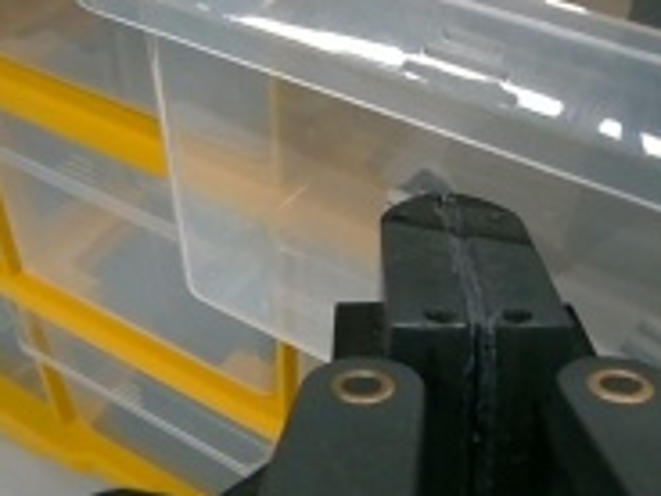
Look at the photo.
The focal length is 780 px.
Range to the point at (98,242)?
25.5 centimetres
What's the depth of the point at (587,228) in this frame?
11.8 centimetres
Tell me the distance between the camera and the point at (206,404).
26.4 centimetres
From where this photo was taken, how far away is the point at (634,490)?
6.0 centimetres
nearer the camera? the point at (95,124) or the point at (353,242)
The point at (353,242)
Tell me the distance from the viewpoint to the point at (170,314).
25.8 centimetres
